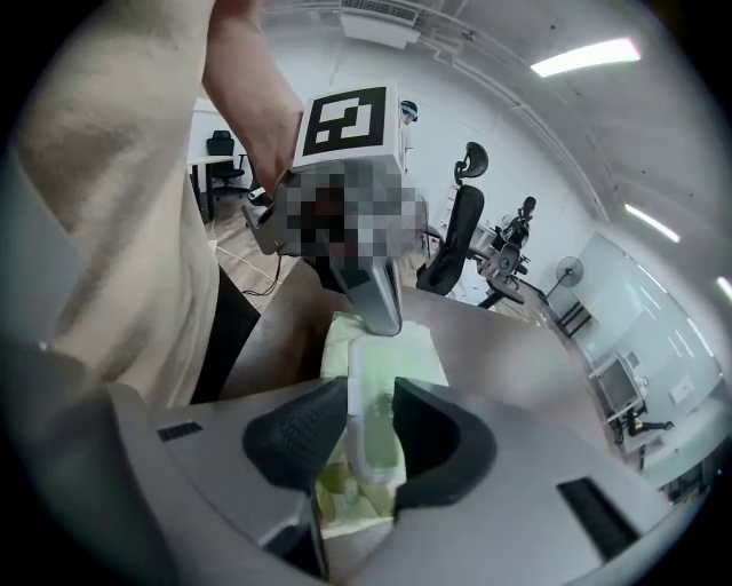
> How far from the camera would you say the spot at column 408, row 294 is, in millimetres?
313 millimeters
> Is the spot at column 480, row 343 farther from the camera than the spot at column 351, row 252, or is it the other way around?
The spot at column 480, row 343
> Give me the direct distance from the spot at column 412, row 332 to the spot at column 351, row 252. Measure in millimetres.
100 millimeters
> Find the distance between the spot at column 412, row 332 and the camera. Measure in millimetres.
164 millimeters
